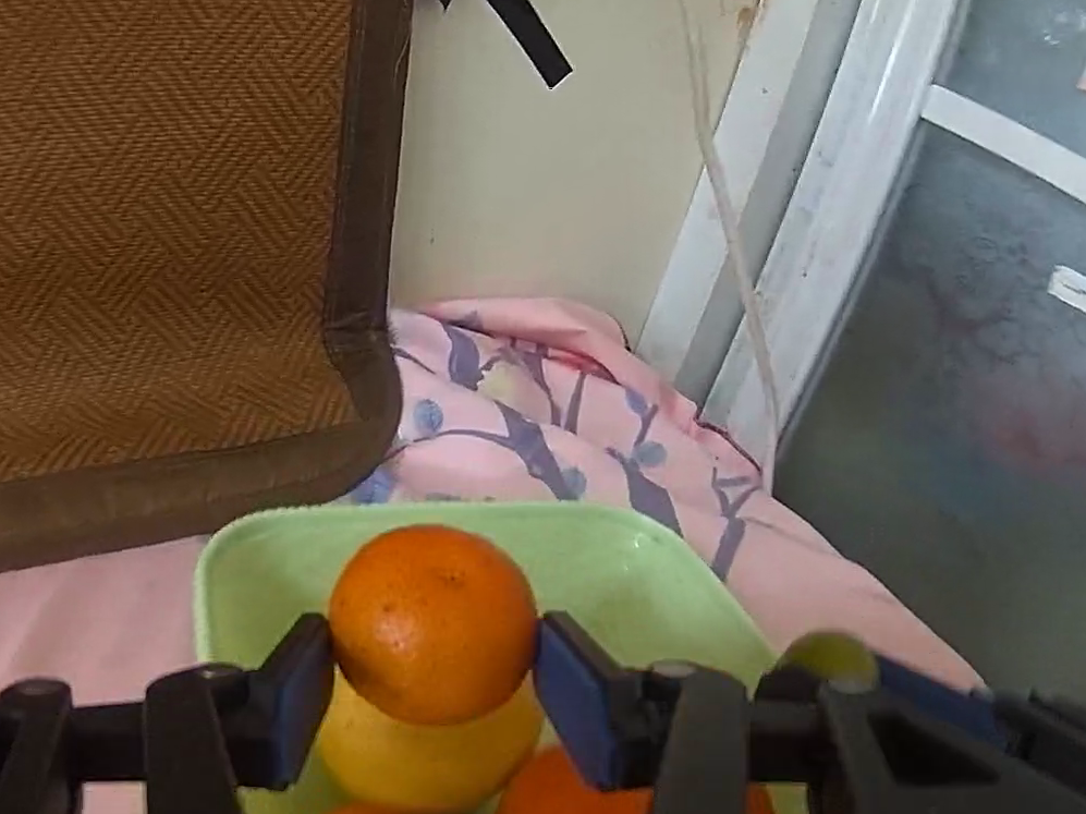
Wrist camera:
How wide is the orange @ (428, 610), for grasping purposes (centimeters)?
3.7 cm

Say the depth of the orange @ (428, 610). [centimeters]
13.8 cm

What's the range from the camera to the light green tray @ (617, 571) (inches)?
11.6 in

